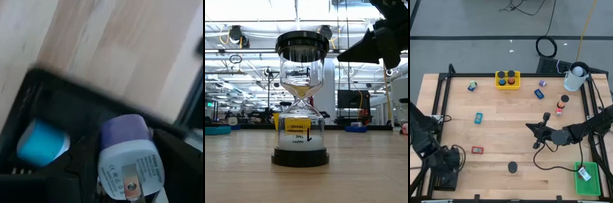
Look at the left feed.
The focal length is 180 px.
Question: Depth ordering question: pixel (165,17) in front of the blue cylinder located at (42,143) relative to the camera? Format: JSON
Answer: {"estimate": false}

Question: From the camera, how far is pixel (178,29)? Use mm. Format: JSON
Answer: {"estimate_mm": 203}

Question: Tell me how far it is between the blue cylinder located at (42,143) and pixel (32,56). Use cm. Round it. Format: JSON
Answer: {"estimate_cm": 7}

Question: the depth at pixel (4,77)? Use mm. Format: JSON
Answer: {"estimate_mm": 153}

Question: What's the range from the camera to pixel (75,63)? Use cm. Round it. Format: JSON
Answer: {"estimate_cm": 17}

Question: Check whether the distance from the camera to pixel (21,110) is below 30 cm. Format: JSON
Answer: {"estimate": true}

